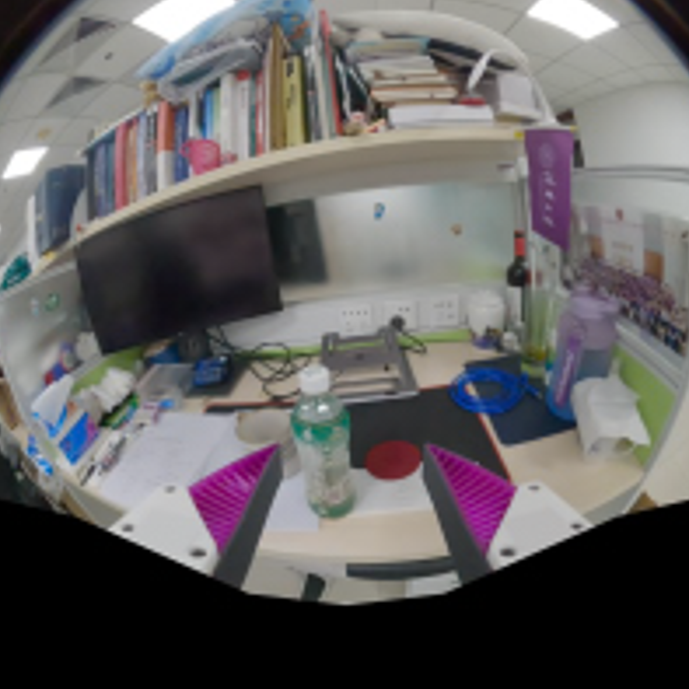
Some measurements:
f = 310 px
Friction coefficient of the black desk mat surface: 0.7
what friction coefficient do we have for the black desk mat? The black desk mat's friction coefficient is 0.7.
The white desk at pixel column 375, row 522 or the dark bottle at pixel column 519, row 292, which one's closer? The white desk, I think.
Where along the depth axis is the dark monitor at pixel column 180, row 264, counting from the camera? I'd estimate 643 mm.
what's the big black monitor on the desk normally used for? Displaying a computer's screen
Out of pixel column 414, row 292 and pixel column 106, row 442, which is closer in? It looks like pixel column 106, row 442 is nearer.
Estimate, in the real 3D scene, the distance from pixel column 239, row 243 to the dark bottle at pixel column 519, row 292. Around 681 mm, point to point.
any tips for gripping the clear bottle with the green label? Grip gently around the middle, keep upright
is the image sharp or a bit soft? A bit soft and low-res
